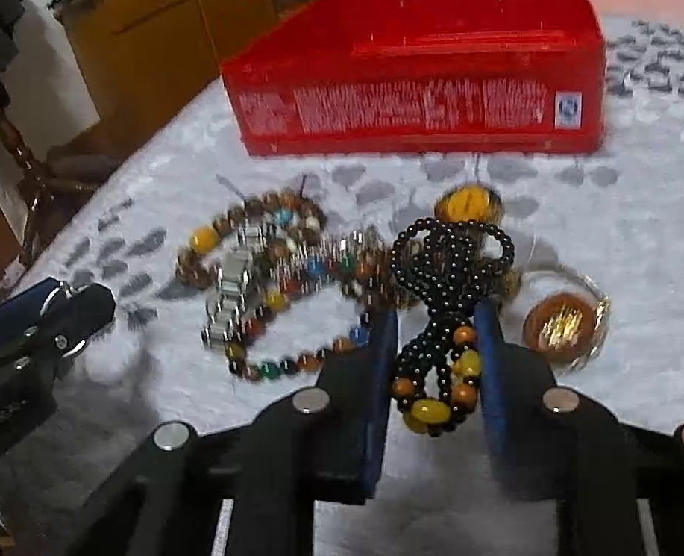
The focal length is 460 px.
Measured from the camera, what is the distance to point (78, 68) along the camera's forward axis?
1.575m

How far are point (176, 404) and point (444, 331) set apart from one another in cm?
12.8

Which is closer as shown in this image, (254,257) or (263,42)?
(254,257)

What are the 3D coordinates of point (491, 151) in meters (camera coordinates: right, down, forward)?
(0.087, -0.073, 0.251)

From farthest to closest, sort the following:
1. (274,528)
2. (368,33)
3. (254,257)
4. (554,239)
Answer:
(368,33), (254,257), (554,239), (274,528)

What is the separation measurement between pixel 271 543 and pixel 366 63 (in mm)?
241

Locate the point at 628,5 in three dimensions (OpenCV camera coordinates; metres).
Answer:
(0.491, -0.473, 0.584)

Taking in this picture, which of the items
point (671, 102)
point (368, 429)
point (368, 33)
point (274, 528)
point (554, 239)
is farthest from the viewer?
point (368, 33)

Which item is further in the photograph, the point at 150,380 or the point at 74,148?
the point at 74,148

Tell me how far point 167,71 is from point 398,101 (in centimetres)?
155.0

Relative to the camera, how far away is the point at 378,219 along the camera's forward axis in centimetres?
23.8

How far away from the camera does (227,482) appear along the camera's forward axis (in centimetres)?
7.2

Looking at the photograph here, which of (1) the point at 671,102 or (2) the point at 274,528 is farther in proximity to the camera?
(1) the point at 671,102

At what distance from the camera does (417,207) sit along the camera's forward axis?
9.24 inches

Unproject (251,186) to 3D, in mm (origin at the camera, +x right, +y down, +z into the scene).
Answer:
(-60, -57, 292)

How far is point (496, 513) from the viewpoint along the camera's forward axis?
0.402 ft

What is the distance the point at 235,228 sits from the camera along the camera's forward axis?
0.261m

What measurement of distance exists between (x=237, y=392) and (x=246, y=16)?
1.858m

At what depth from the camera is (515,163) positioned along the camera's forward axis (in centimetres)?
24.1

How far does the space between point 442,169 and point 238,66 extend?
0.149 meters

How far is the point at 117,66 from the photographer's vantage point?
1.366 metres

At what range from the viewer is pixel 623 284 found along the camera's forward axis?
16.5 cm

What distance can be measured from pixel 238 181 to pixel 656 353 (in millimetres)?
263
